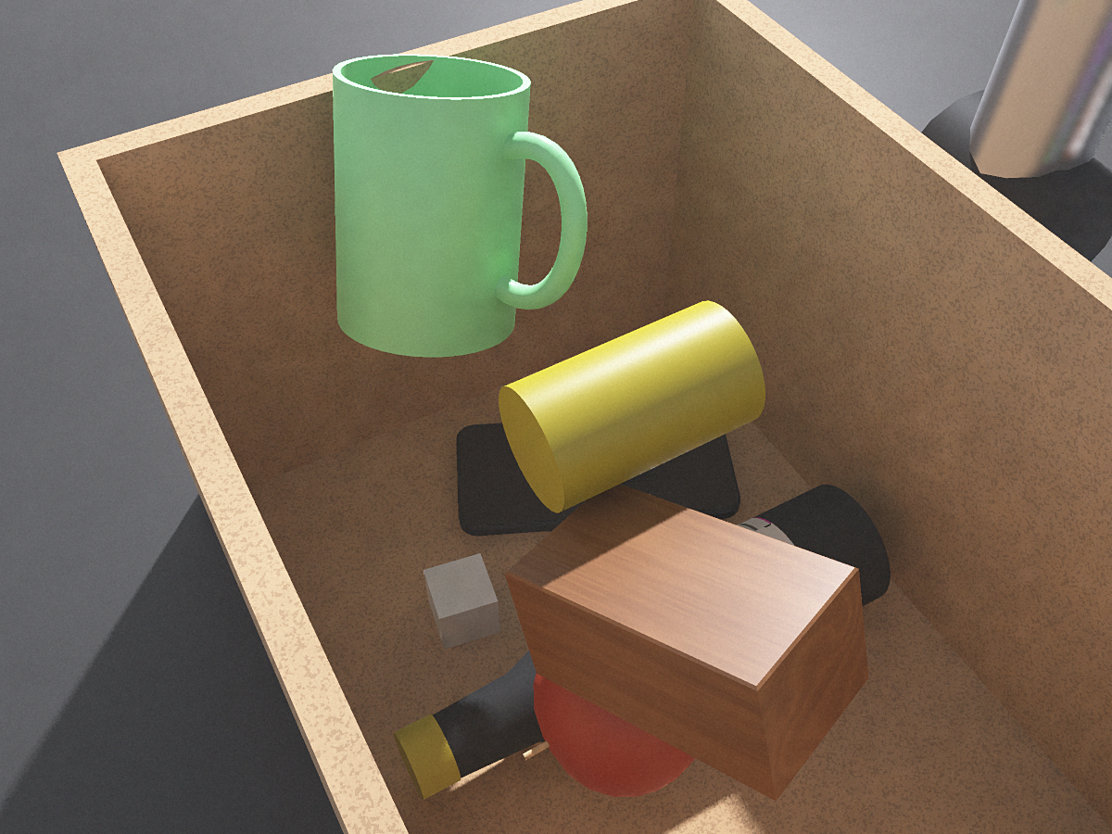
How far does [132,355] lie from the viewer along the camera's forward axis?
66.2cm

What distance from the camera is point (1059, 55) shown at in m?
0.466

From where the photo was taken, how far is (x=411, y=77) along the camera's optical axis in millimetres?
469

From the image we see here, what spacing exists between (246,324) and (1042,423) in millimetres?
346

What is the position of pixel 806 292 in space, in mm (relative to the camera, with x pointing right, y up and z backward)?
(119, 59, -524)

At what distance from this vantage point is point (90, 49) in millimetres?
885

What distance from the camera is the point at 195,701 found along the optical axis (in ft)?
1.690

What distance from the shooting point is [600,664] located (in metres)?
0.362

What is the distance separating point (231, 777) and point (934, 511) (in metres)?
0.337

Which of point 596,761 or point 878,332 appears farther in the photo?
point 878,332

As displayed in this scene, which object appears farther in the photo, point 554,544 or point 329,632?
point 329,632

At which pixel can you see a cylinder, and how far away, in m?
[632,404], 0.371 m

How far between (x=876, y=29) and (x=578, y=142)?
0.472 metres

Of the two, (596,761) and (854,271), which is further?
(854,271)

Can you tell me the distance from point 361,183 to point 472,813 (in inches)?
10.60

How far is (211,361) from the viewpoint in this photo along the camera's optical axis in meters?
0.521

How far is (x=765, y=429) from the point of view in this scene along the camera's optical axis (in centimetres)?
61.1

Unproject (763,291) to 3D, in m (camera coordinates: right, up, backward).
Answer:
(0.105, 0.064, -0.559)

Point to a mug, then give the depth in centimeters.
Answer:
(440, 206), 42.4 centimeters
